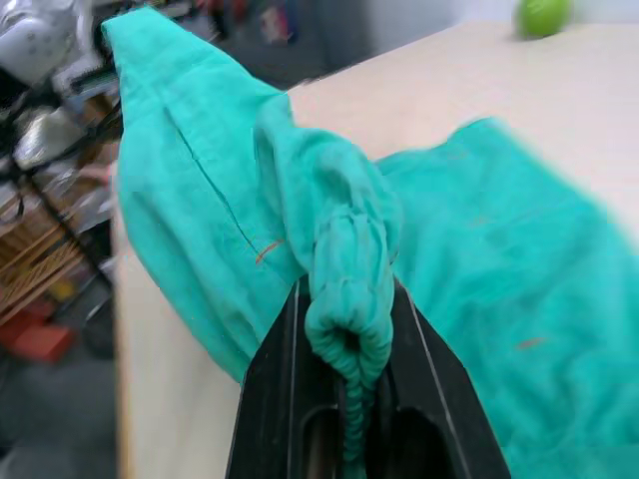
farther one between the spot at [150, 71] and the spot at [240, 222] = the spot at [150, 71]
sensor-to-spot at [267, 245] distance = 111 mm
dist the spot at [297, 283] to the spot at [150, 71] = 152 mm
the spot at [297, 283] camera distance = 75 mm
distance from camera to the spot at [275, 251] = 108 mm
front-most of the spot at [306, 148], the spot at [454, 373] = the spot at [454, 373]
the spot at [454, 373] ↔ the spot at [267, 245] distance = 63 mm
